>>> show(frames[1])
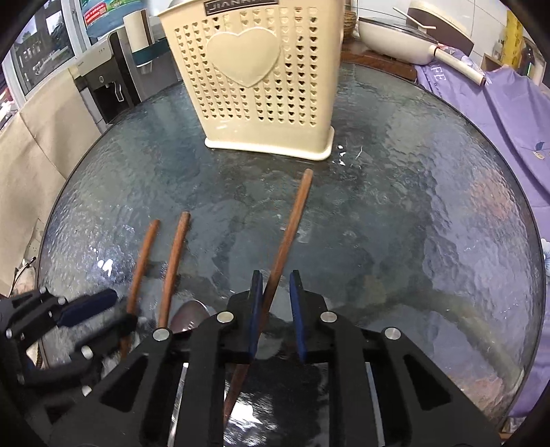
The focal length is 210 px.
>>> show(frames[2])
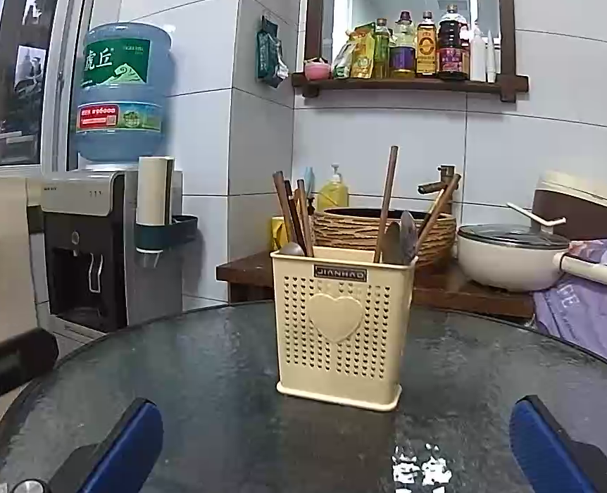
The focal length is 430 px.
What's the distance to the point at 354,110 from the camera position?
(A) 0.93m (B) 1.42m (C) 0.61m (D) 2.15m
B
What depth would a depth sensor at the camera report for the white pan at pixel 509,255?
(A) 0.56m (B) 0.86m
B
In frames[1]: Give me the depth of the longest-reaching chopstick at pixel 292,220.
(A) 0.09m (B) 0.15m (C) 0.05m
B
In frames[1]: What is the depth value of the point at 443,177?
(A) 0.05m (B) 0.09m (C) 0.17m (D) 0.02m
C
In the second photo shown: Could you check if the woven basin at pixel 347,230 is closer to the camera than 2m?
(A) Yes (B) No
A
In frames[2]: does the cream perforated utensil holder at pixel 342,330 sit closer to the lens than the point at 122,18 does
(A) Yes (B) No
A
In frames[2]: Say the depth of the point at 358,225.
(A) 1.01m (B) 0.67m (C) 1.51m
A
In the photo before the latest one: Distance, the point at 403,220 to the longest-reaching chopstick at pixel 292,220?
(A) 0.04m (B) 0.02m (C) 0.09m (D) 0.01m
C
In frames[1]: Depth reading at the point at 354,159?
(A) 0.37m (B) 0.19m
B
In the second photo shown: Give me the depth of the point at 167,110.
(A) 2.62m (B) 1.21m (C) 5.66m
B
